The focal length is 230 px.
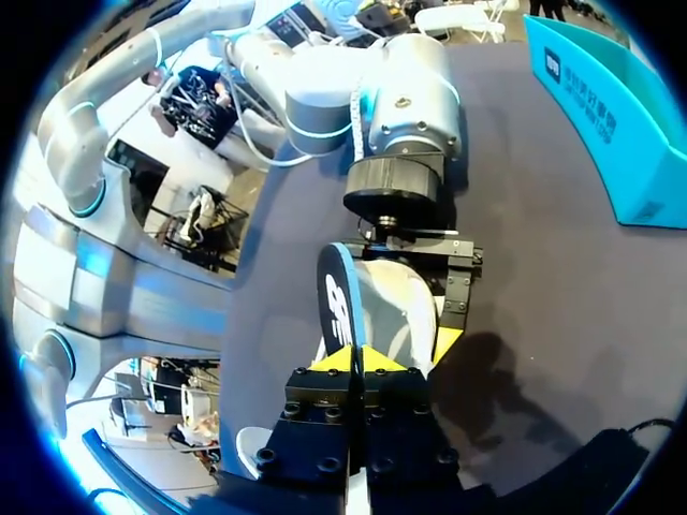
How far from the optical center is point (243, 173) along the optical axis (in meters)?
2.54

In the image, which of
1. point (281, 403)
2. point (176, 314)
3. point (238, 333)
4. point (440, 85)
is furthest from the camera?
point (176, 314)

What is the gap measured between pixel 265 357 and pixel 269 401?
0.07 meters

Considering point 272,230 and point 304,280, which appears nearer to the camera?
point 304,280

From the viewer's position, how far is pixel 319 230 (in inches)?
13.18

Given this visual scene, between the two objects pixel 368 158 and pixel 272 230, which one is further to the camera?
pixel 272 230

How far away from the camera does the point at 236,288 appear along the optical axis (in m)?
0.41

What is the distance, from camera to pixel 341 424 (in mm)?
63

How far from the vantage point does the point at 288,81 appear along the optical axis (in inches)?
7.14

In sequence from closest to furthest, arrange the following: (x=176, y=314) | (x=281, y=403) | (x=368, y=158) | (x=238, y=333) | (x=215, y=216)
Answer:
(x=368, y=158), (x=281, y=403), (x=238, y=333), (x=176, y=314), (x=215, y=216)

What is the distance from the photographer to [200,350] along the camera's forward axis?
60.8cm

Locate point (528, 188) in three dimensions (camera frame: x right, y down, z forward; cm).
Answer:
(19.9, -8.9, 19.9)

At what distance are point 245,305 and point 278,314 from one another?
0.10 m

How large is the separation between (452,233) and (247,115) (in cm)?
164.4

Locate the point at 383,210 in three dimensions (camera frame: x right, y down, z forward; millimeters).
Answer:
(17, -36, 150)

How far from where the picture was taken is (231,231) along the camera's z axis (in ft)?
6.83

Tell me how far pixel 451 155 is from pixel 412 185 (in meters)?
0.10

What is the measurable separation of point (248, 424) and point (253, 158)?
68.80 inches

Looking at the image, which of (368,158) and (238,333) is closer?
(368,158)

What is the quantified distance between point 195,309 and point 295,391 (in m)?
0.70

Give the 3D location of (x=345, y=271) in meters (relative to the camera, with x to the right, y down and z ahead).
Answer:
(-0.007, 0.004, 0.111)

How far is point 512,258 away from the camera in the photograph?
0.19 m

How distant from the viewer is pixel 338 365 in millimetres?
94
